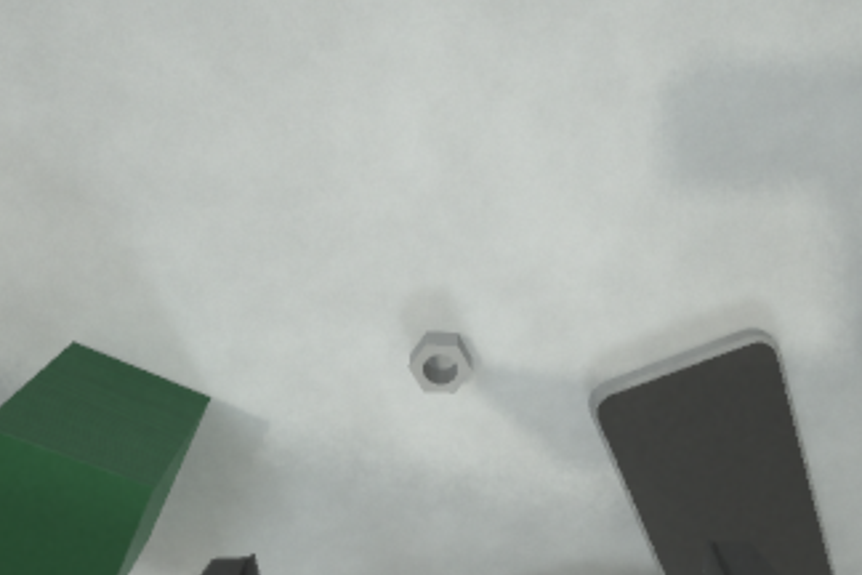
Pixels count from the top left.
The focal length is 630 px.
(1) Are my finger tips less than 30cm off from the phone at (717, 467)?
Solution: yep
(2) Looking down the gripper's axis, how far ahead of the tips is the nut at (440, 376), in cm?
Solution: 10.7cm
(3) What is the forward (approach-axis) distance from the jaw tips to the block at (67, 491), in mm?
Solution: 62mm
